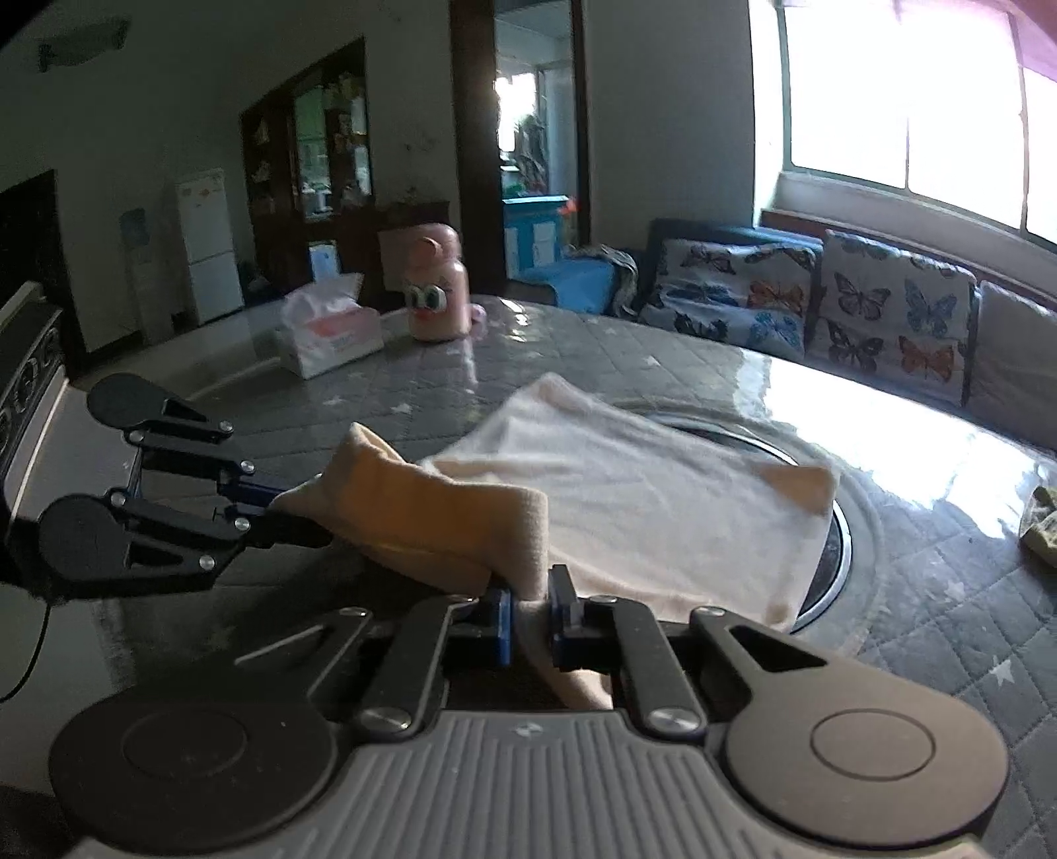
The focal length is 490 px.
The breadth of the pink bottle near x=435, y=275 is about 8 centimeters.
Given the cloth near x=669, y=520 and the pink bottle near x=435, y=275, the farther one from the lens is the pink bottle.
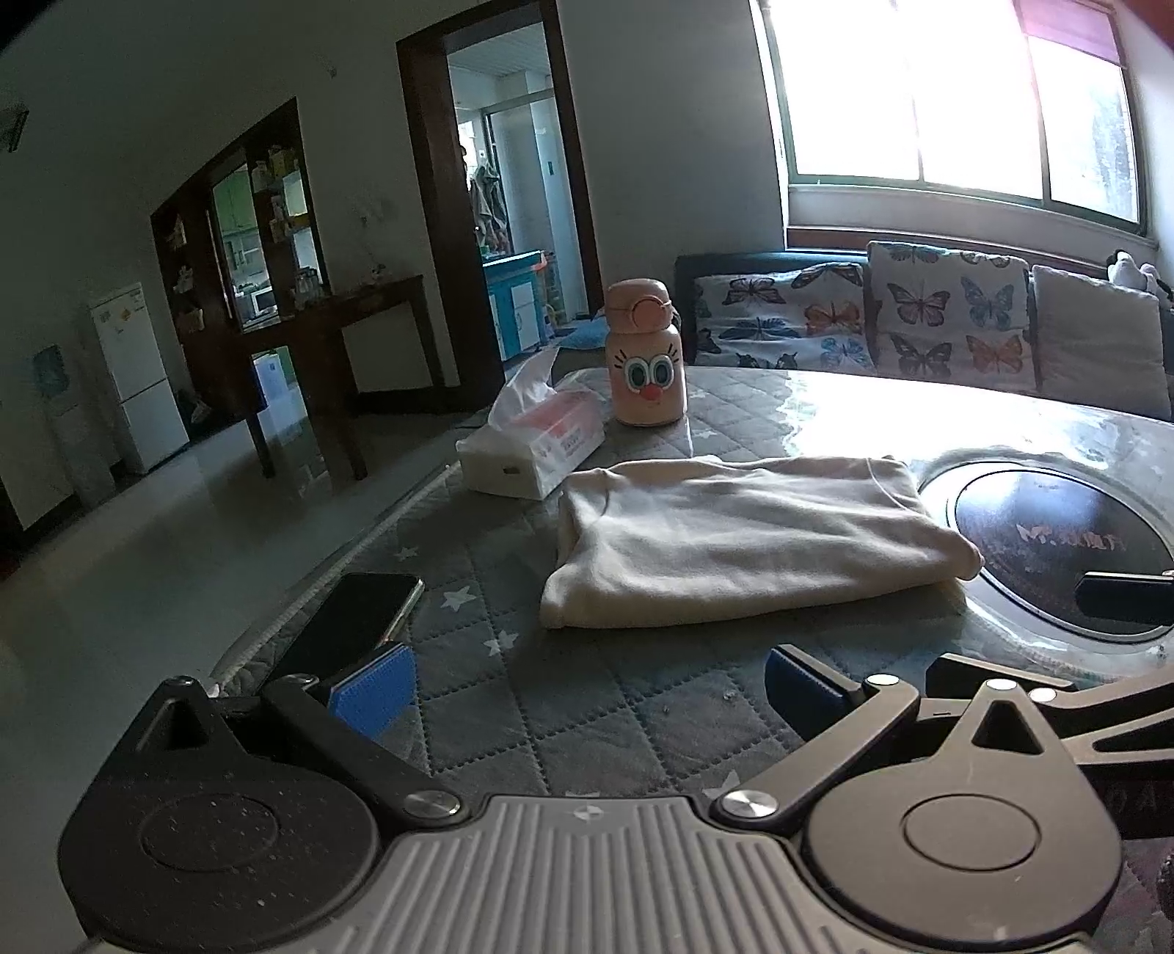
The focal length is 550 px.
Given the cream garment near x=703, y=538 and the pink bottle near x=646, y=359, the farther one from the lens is the pink bottle.
